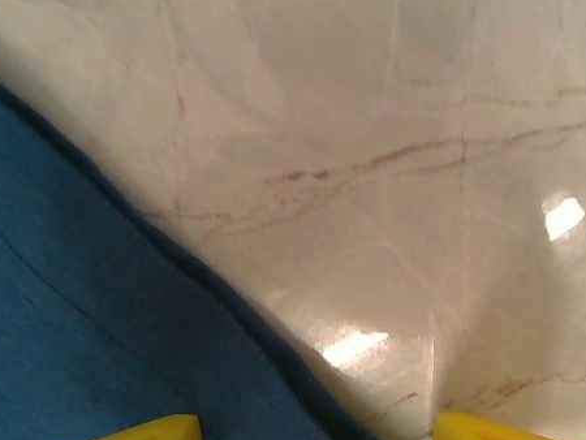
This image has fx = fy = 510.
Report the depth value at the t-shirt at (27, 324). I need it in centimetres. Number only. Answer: 9.3
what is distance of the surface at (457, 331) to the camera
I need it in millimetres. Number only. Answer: 84
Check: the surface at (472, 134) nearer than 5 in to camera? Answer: yes
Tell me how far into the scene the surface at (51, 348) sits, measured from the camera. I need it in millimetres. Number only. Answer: 94
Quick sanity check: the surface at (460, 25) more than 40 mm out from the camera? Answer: yes
